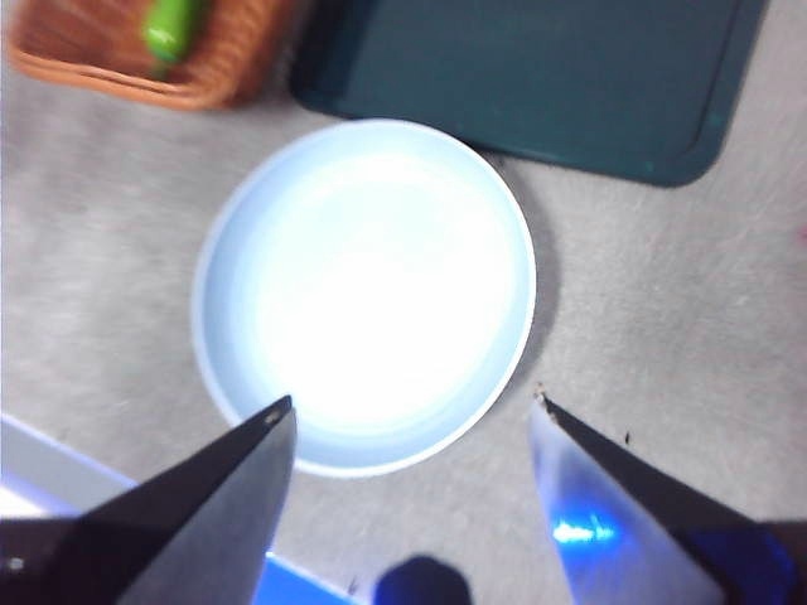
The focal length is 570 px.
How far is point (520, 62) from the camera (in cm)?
33.4
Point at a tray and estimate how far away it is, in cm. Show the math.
Position in the image: (530, 76)
Endpoints: (293, 93), (738, 93)
Apparent span = 738 - 293 = 445 px
True span ~ 26.0 cm
Distance = focal length * true span / apparent span = 570 * 26.0 / 445 = 33.3 cm
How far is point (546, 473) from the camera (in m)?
0.118
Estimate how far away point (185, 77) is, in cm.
39.3
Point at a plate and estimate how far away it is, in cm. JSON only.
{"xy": [227, 366], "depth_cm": 34.4}
